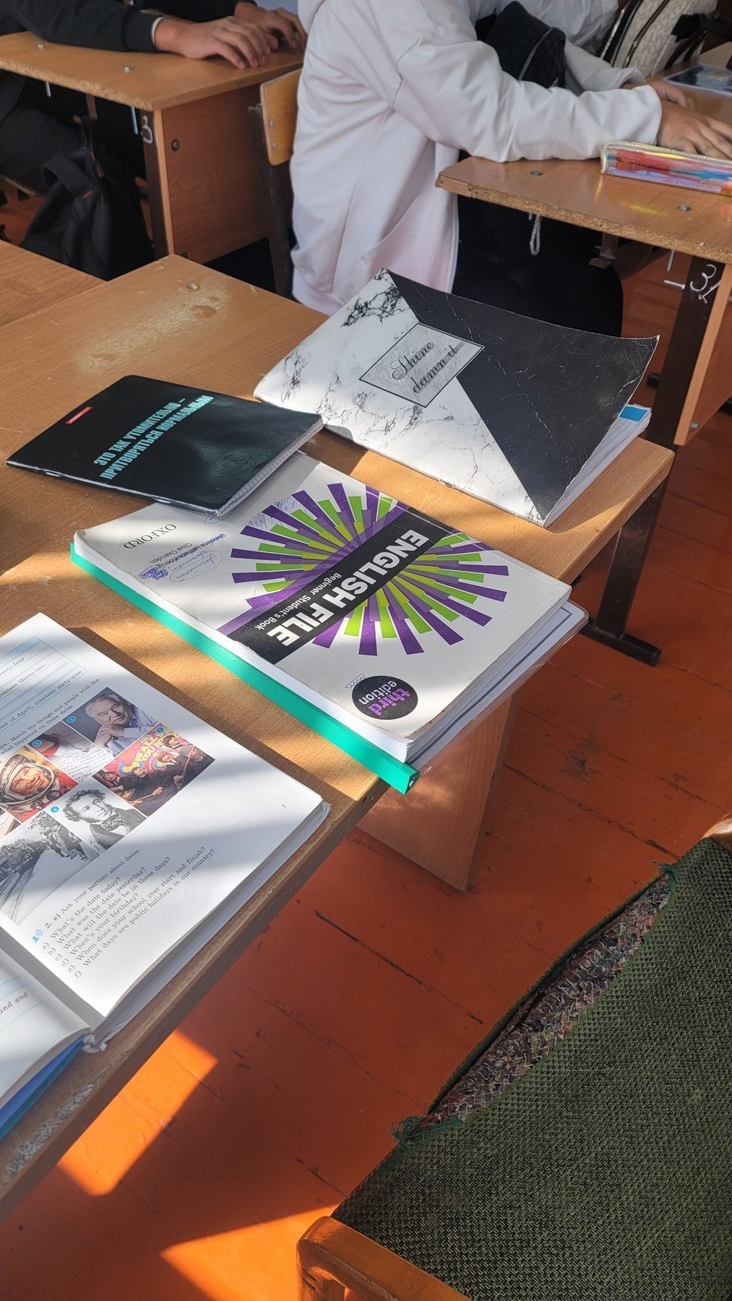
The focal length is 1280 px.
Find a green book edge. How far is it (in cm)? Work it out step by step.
Location: (268, 686)
Opposite edges: (71, 551), (414, 782)
Span in pixels = sqrt((414 - 71)^2 + (782 - 551)^2) = 414 px
Real span: about 25.7 cm
Depth = focal length * real span / span in pixels = 1280 * 25.7 / 414 = 79.5 cm
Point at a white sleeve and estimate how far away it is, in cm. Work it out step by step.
Location: (510, 105)
Opposite edges: (401, 77), (655, 136)
Span in pixels = sqrt((655 - 401)^2 + (136 - 77)^2) = 261 px
Real span: about 29.4 cm
Depth = focal length * real span / span in pixels = 1280 * 29.4 / 261 = 144.2 cm
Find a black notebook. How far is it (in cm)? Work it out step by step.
Location: (470, 392)
Opposite edges: (290, 353), (637, 431)
Span in pixels = sqrt((637 - 290)^2 + (431 - 353)^2) = 356 px
Real span: about 27.3 cm
Depth = focal length * real span / span in pixels = 1280 * 27.3 / 356 = 98.2 cm
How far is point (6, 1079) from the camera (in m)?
0.643
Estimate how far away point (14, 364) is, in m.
1.059
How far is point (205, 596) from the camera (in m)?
0.843
